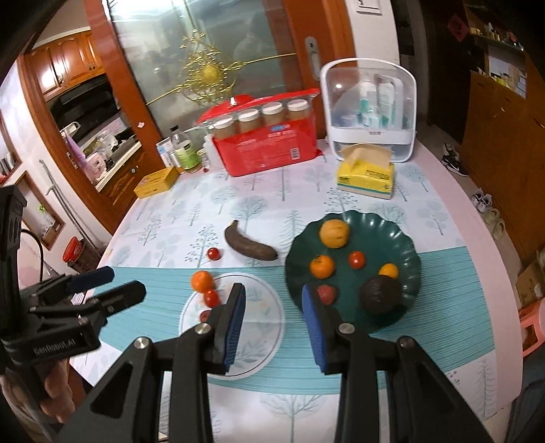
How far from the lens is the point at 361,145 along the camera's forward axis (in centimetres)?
39.2

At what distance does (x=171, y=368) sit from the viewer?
0.203 feet

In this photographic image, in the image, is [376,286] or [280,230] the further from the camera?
[280,230]

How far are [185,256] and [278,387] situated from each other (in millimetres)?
342

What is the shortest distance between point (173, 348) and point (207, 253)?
0.361m

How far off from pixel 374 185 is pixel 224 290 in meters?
0.379

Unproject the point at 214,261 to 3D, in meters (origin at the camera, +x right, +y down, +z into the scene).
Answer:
(-0.123, 0.056, 0.421)

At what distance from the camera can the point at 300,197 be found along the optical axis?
48.8cm

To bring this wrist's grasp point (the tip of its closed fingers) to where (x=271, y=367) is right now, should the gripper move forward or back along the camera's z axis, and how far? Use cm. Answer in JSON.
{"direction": "forward", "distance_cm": 13.6}

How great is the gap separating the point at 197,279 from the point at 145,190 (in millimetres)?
547

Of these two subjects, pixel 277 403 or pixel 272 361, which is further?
pixel 272 361

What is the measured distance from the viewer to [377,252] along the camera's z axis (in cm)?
33.8

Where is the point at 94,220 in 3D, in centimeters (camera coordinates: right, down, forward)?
(-127.6, -10.2, 108.0)

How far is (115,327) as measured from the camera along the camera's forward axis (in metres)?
0.355

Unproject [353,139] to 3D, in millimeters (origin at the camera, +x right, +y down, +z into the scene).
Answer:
(205, -243, 466)

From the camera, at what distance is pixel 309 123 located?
1.620 feet

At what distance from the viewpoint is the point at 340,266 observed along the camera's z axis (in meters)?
0.341

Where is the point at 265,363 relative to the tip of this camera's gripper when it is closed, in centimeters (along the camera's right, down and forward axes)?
(-1.3, 15.8, 14.2)

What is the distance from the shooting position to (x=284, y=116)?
47.3 centimetres

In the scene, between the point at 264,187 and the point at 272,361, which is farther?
the point at 264,187

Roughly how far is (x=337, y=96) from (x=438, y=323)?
1.757 ft

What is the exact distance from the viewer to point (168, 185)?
675 mm

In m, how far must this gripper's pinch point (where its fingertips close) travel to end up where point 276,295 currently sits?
0.225

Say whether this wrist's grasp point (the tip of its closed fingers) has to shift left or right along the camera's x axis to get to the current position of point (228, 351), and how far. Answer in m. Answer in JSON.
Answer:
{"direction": "left", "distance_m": 0.018}

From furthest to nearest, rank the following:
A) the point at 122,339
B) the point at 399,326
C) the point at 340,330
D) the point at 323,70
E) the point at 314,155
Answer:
1. the point at 314,155
2. the point at 323,70
3. the point at 122,339
4. the point at 399,326
5. the point at 340,330

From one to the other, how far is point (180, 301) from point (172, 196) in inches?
15.92

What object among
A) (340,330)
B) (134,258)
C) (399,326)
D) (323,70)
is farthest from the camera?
(134,258)
